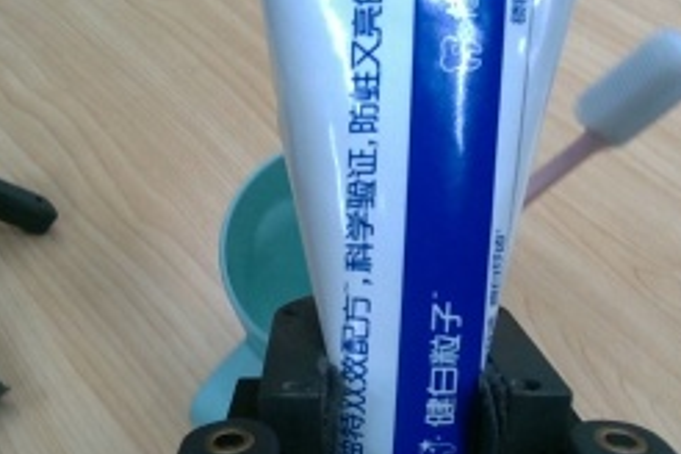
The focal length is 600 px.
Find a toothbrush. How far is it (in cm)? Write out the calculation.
Position in the image: (635, 89)
Endpoints: (587, 91), (628, 140)
Size in the image = √((628 - 587)² + (140 - 91)²) = 64 px
Real size ≈ 1.5 cm
Distance from the camera = focal length × real size / size in the image = 600 × 1.5 / 64 = 14.1 cm
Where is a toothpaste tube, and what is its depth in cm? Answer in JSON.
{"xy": [411, 214], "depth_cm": 7.2}
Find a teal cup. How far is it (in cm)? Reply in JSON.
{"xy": [267, 275], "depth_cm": 22.0}
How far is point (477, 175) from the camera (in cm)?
7.1
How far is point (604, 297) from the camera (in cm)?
28.3
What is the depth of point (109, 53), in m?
0.38
